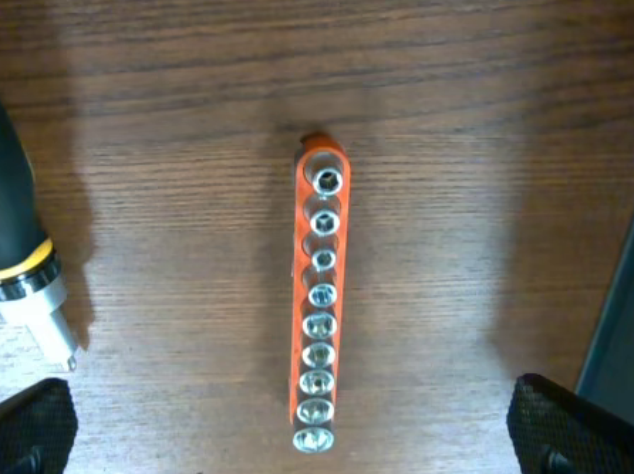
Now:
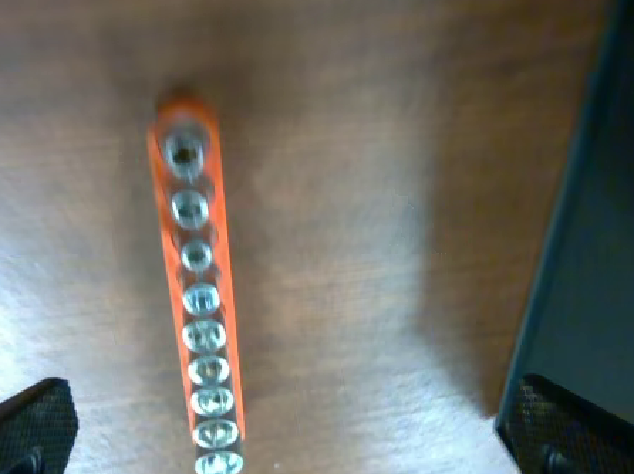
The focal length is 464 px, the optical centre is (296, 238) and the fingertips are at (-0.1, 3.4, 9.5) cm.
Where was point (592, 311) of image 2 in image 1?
out of view
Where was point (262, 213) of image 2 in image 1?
[371, 230]
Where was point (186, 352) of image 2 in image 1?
[301, 338]
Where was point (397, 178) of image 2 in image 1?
[485, 209]
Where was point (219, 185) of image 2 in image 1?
[345, 205]
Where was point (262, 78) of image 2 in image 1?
[382, 128]
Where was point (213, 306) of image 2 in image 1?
[330, 301]
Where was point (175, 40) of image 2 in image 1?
[322, 97]
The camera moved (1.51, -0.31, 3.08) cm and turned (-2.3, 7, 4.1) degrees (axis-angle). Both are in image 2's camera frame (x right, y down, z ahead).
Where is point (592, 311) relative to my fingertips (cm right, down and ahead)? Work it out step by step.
Same point in image 1: out of view, so can't triangulate
Estimated depth: about 13.8 cm
Right of the camera = (x - centre x) * depth / focal length = (592 - 296) * 13.8 / 464 = 8.8 cm
Down from the camera = (y - centre y) * depth / focal length = (311 - 238) * 13.8 / 464 = 2.2 cm
From the fingertips = (right, down, depth) - fingertips = (8.8, 2.2, 13.8) - (-0.1, 3.4, 9.5) = (8.9, -1.2, 4.3) cm
Between the fingers? no
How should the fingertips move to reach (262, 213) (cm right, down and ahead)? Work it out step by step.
Same point in image 1: (371, 230)
Lens distortion: small
With the camera's turn undone = (371, 230) rotated by (2.3, -7, -4.1) degrees = (312, 208)
Disparity in x = 312 - 262 = 50 px
Pixels from centre = 312 - 296 = 16 px
Depth = (focal length * move right - pixels from centre * move ahead) / disparity = (464 * 1.51 - 16 * 3.08) / 50 = (700.64 - 49.28) / 50 = 651.36 / 50 = 13.0 cm
Right of the camera = (x - centre x) * depth / focal length = (262 - 296) * 13.0 / 464 = -1.0 cm
Down from the camera = (y - centre y) * depth / focal length = (213 - 238) * 13.0 / 464 = -0.7 cm
From the fingertips = (right, down, depth) - fingertips = (-1.0, -0.7, 13.0) - (-0.1, 3.4, 9.5) = (-0.9, -4.1, 3.5) cm
Between the fingers? no
